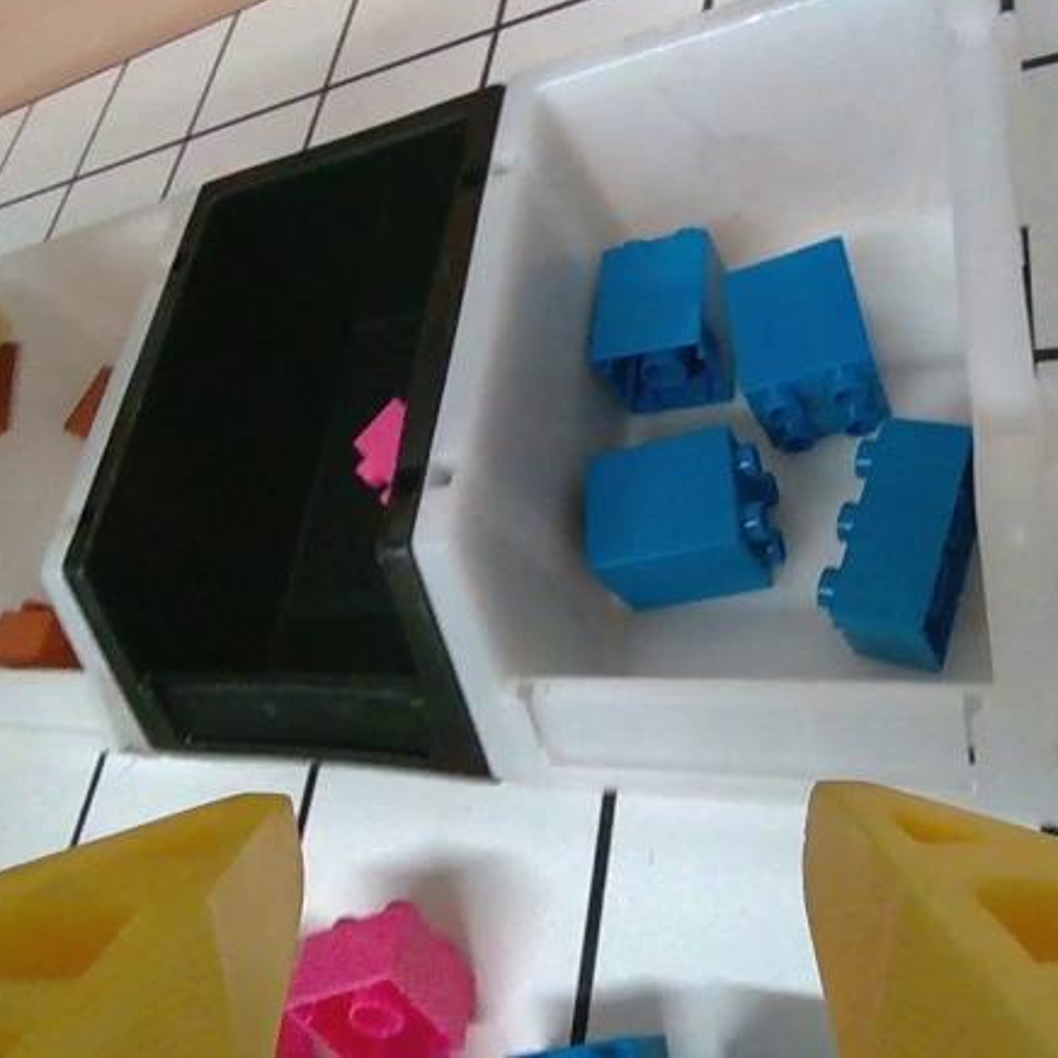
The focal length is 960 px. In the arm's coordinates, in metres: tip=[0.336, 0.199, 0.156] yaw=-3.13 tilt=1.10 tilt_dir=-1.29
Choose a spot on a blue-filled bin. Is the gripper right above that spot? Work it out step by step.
Blue-filled bin: at (770, 158)
Spot straight below the gripper: (870, 969)
Offset right in the image ≈ 0.022 m, after correcting for the viewing angle (in raw pixels, the point is left of the landing spot)
Offset up in the image ≈ 0.189 m
Image right, in the arm's axes = (cos(yaw), sin(yaw)) = (cos(-3.13), sin(-3.13)) = (-1.000, -0.012)
Image up, in the arm's axes = (-sin(yaw), cos(yaw)) = (0.012, -1.000)
Move = offset right · image right + offset up · image up = 0.022 · (-1.000, -0.012) + 0.189 · (0.012, -1.000) = (-0.020, -0.189) m
New position = tip + move = (0.336, 0.199) + (-0.020, -0.189) = (0.316, 0.010) m
Length of the move = √((-0.020)² + (-0.189)²) = 0.190 m
Lined up (within 0.02 m)? 0.190 ≥ 0.02, so no
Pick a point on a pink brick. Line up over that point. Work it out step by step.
Pink brick: at (379, 986)
Spot straight below the gripper: (870, 969)
Offset right in the image ≈ -0.105 m
Offset up in the image ≈ 0.000 m
Image right, in the arm's axes = (cos(yaw), sin(yaw)) = (cos(-3.13), sin(-3.13)) = (-1.000, -0.012)
Image up, in the arm's axes = (-sin(yaw), cos(yaw)) = (0.012, -1.000)
Move = offset right · image right + offset up · image up = -0.105 · (-1.000, -0.012) + 0.000 · (0.012, -1.000) = (0.105, 0.001) m
New position = tip + move = (0.336, 0.199) + (0.105, 0.001) = (0.441, 0.200) m
Length of the move = √(0.105² + 0.001²) = 0.105 m
Lined up before moving (within 0.02 m)? 0.105 ≥ 0.02, so no
